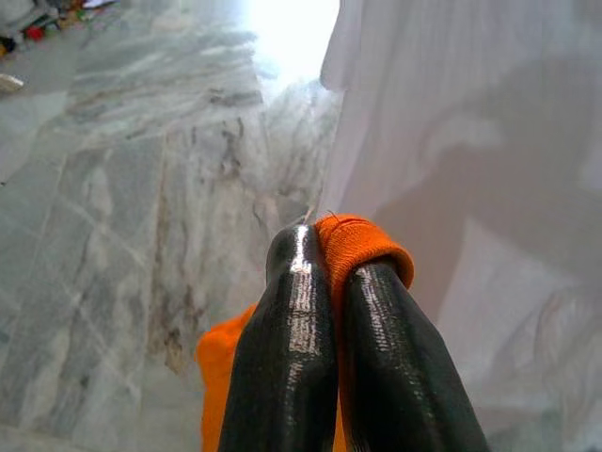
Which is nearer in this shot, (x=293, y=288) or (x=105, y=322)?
(x=293, y=288)

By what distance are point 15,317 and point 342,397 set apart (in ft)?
3.324

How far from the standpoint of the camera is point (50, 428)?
0.698 metres

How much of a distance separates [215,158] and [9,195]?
0.580 meters

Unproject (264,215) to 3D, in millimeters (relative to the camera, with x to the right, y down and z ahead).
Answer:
(-95, -28, 912)

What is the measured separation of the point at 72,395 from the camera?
2.387ft

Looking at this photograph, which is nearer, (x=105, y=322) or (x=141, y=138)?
(x=105, y=322)

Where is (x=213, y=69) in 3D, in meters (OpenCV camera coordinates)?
(-0.303, -0.529, 1.265)

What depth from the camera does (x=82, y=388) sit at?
0.734 meters

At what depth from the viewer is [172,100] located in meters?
1.198

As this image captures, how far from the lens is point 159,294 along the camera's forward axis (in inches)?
32.65

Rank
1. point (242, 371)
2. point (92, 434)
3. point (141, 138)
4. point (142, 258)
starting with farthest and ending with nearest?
1. point (141, 138)
2. point (142, 258)
3. point (92, 434)
4. point (242, 371)

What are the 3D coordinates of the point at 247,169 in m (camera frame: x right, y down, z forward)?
(-0.149, -0.152, 1.000)

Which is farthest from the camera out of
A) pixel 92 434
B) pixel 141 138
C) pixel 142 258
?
pixel 141 138

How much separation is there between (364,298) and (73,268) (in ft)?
3.251

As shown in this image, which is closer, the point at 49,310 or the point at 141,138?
the point at 49,310

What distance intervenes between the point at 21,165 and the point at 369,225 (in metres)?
1.332

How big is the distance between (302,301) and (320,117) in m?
1.067

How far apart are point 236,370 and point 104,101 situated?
4.600 feet

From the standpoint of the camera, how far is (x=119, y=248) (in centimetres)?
90.3

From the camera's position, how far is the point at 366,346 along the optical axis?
2.45 inches

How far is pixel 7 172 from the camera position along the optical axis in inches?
42.89

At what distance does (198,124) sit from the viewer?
1117 millimetres
